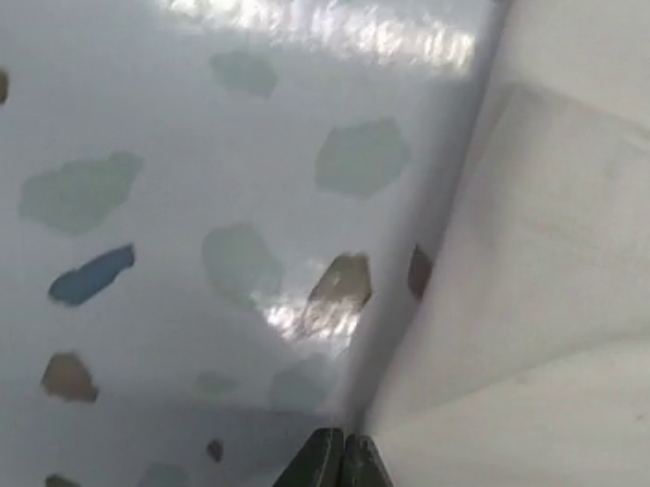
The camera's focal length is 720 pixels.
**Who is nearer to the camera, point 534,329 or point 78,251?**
Point 78,251.

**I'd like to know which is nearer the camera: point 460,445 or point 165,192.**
Point 165,192.

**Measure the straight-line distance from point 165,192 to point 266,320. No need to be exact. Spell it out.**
Thirty-one millimetres.

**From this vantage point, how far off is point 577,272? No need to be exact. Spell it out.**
One hundred sixty-two millimetres.

